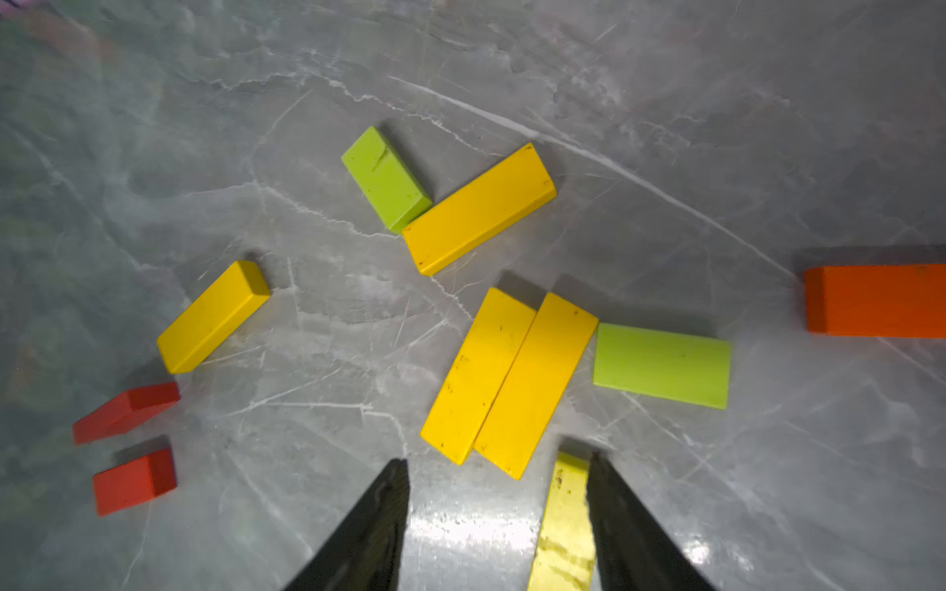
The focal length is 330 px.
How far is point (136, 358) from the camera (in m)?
0.272
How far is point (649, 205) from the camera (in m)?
0.181
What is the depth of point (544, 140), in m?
0.199
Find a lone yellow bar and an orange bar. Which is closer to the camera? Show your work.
Lone yellow bar: at (562, 516), depth ≈ 16.7 cm
Orange bar: at (875, 300), depth ≈ 14.3 cm
Depths: 14.3 < 16.7
Closer to the camera: orange bar
